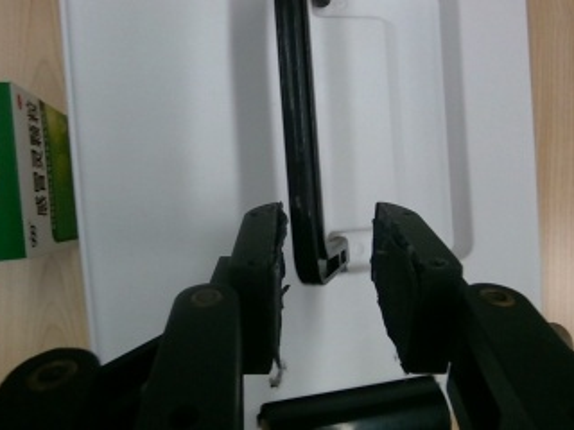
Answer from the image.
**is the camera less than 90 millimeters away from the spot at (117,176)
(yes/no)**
no

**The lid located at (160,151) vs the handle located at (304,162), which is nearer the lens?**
the handle

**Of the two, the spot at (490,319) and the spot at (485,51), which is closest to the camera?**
the spot at (490,319)

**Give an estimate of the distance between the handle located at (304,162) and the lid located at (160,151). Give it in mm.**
61 millimeters

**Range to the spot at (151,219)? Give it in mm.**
137 millimeters

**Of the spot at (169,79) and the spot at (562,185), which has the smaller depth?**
the spot at (169,79)

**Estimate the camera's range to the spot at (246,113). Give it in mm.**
143 millimeters

